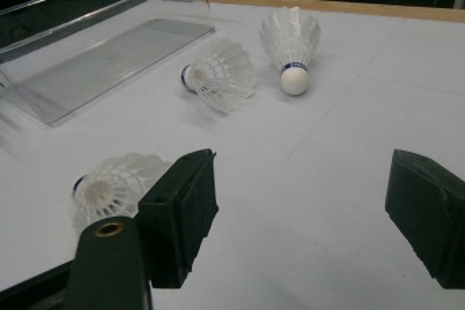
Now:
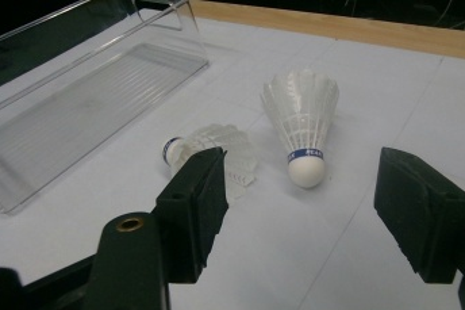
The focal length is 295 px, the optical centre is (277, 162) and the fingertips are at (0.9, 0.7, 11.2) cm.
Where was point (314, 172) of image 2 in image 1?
[300, 81]
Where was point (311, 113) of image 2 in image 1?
[298, 38]
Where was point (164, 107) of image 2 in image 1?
[177, 58]
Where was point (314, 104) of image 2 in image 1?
[300, 33]
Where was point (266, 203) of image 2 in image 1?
[263, 106]
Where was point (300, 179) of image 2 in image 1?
[290, 86]
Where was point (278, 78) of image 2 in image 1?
[273, 15]
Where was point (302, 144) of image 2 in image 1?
[291, 59]
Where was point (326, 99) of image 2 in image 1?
[310, 31]
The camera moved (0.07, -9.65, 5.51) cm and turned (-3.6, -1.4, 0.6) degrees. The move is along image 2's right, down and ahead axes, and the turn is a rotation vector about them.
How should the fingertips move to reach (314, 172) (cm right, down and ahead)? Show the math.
Same point in image 1: (300, 81)
Lens distortion: small
With the camera's turn undone = (300, 81) rotated by (3.6, 1.4, -0.6) degrees = (307, 60)
Disparity in y = 60 − 172 = -112 px
Pixels from centre = 60 − 162 = -102 px
Depth = (focal length × move down − pixels from centre × move ahead) / disparity = (295 × (-9.65) − (-102) × 5.51) / (-112) = (-2846.75 − (-562.02)) / (-112) = -2284.73 / (-112) = 20.4 cm
Right of the camera = (x − centre x) × depth / focal length = (314 − 277) × 20.4 / 295 = 2.6 cm
Down from the camera = (y − centre y) × depth / focal length = (172 − 162) × 20.4 / 295 = 0.7 cm
Offset = (right, down, depth) − fingertips = (2.6, 0.7, 20.4) − (0.9, 0.7, 11.2) = (1.7, 0.0, 9.2) cm
Between the fingers? no
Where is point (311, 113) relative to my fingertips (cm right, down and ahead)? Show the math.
Same point in image 1: (298, 38)
Lens distortion: small
With the camera's turn undone = (298, 38) rotated by (3.6, 1.4, -0.6) degrees = (305, 15)
Disparity in y = 15 − 113 = -98 px
Pixels from centre = 15 − 162 = -147 px
Depth = (focal length × move down − pixels from centre × move ahead) / disparity = (295 × (-9.65) − (-147) × 5.51) / (-98) = (-2846.75 − (-809.97)) / (-98) = -2036.78 / (-98) = 20.8 cm
Right of the camera = (x − centre x) × depth / focal length = (311 − 277) × 20.8 / 295 = 2.4 cm
Down from the camera = (y − centre y) × depth / focal length = (113 − 162) × 20.8 / 295 = -3.5 cm
Offset = (right, down, depth) − fingertips = (2.4, -3.5, 20.8) − (0.9, 0.7, 11.2) = (1.5, -4.2, 9.6) cm
Between the fingers? no
